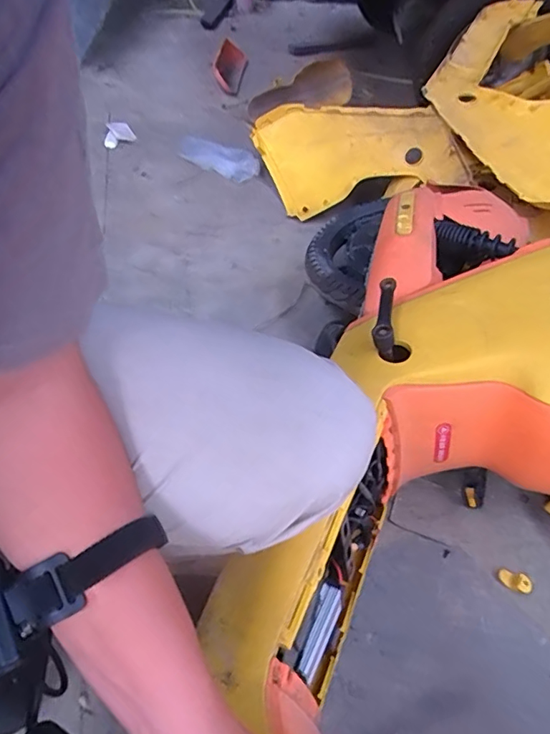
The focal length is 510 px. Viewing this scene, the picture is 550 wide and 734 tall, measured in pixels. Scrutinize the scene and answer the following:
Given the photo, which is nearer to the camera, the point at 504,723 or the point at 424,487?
the point at 504,723

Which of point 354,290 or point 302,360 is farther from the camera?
point 354,290

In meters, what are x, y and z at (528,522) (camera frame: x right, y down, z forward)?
(0.424, 0.259, 0.847)

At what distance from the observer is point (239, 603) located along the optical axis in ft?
1.54

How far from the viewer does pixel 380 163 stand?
4.177 feet

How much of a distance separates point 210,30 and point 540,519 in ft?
7.94

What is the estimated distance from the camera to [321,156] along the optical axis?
4.470ft

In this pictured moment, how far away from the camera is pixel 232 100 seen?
1.79m

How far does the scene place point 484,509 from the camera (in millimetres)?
858

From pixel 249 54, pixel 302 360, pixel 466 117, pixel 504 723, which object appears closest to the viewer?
pixel 302 360

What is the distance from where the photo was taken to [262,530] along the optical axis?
374 mm

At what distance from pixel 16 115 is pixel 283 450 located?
0.24 meters

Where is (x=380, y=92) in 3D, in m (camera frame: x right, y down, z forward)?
(0.412, -1.072, 1.977)

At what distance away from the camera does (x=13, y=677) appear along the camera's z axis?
0.57 meters

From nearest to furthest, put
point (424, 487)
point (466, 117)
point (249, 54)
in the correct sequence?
1. point (424, 487)
2. point (466, 117)
3. point (249, 54)

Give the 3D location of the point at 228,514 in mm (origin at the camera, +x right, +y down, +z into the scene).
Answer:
(-33, 105, 361)

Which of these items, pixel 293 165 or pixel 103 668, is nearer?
pixel 103 668

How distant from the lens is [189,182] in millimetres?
1455

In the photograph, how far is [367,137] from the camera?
1.31 metres

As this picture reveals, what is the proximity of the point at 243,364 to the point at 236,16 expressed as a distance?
261.9 cm

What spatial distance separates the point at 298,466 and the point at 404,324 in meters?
0.42

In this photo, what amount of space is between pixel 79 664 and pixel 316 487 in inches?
7.18

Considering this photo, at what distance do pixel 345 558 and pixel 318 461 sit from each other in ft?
1.22
